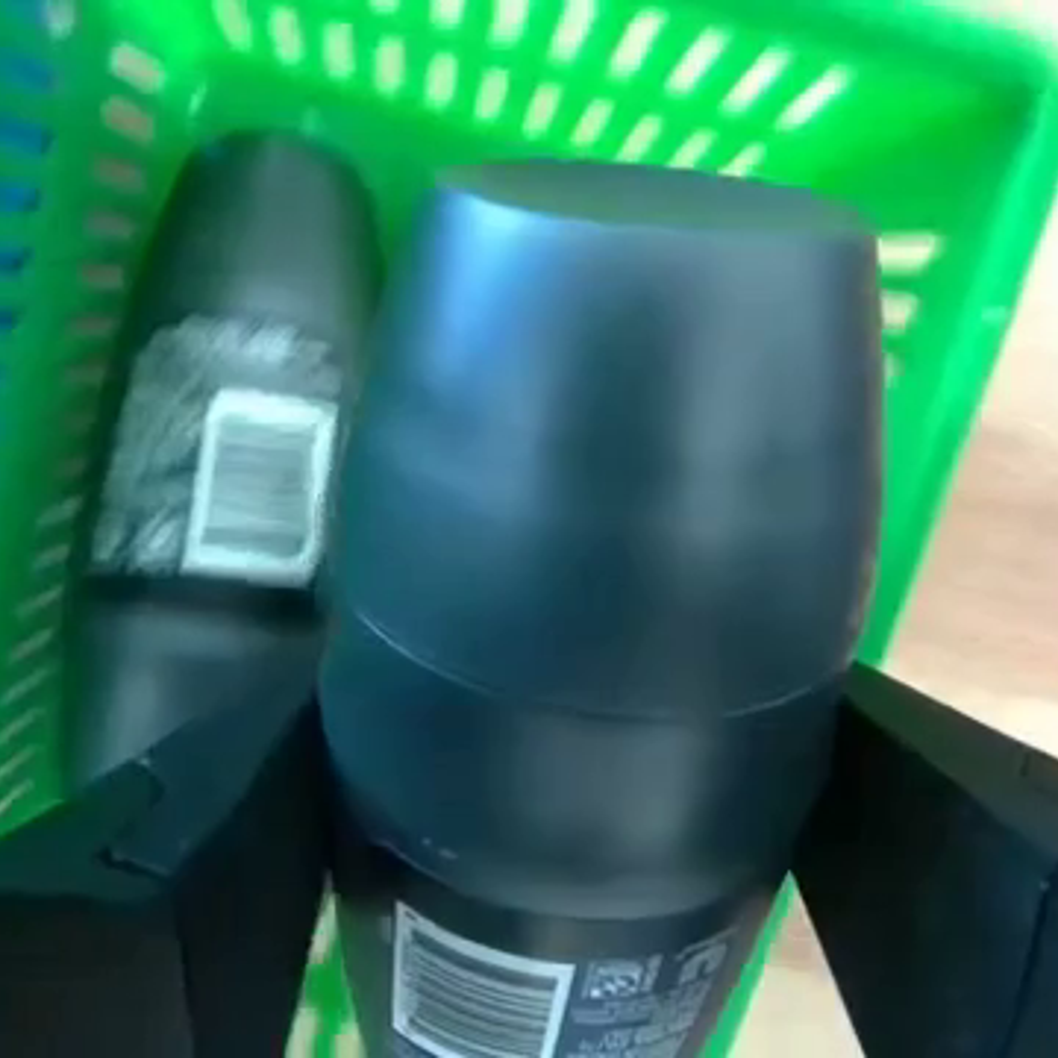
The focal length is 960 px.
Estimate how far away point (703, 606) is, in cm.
6.7
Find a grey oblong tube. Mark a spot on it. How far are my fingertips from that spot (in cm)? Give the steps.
Where the fingertips would meet: at (570, 693), depth ~ 10.9 cm
Grey oblong tube: at (603, 504), depth ~ 6.5 cm
Ahead = object depth - fingertip depth = 6.5 - 10.9 = -4.4 cm
Right of the fingertips ~ -0.2 cm
Down from the fingertips ~ -2.0 cm
Total distance = sqrt(ahead**2 + right**2 + down**2) = sqrt((-4.4)**2 + (-0.2)**2 + (-2.0)**2) = 4.8 cm
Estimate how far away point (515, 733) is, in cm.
7.0
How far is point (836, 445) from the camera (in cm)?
6.8
